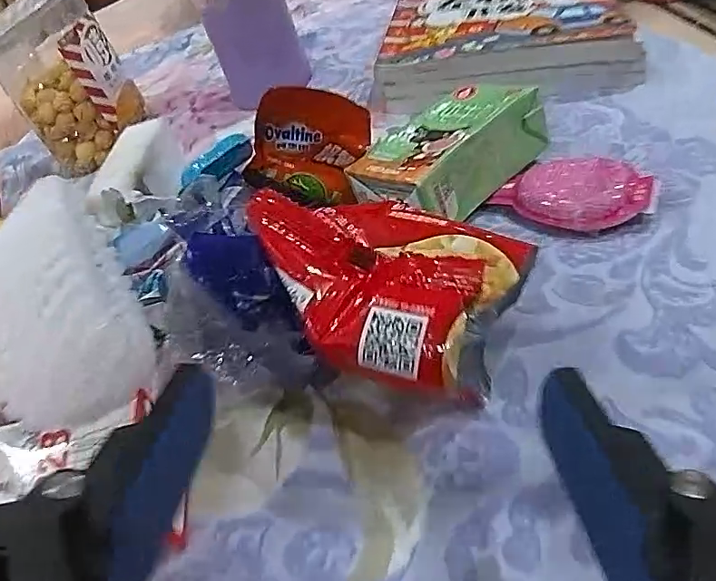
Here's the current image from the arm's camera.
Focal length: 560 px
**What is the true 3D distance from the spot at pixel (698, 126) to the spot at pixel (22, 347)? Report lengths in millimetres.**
300 millimetres

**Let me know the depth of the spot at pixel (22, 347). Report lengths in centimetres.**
15.4 centimetres

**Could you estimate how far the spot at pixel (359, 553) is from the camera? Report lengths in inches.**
5.8 inches

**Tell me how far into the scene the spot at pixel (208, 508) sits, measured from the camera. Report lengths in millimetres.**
170 millimetres

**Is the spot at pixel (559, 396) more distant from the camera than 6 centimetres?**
yes

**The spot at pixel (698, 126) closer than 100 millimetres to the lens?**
no

